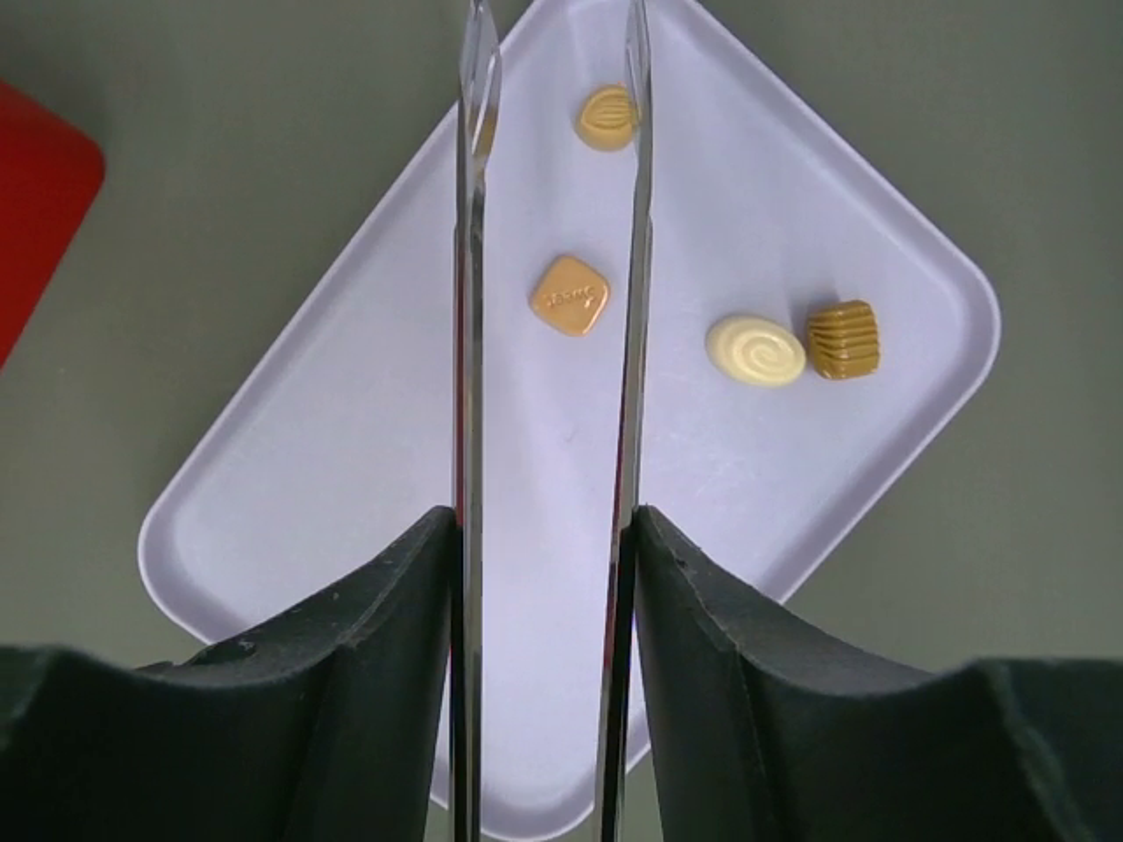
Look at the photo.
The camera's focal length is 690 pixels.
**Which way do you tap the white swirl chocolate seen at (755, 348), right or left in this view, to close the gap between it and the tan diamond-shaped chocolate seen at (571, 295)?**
left

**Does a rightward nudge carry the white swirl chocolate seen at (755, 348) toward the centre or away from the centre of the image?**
away from the centre

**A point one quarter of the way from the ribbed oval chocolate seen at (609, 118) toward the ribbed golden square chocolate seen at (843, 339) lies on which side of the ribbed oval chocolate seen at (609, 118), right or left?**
right

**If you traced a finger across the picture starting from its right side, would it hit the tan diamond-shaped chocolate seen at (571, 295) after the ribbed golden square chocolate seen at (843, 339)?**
yes

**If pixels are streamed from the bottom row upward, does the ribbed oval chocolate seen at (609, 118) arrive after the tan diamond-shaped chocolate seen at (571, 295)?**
yes

